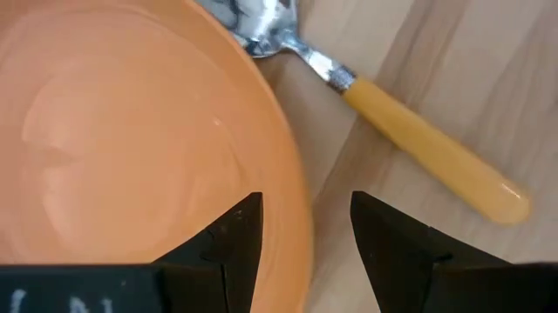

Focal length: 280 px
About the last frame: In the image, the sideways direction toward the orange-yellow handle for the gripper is right.
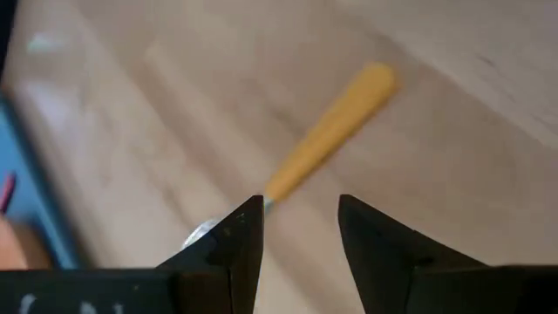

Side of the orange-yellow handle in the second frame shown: right.
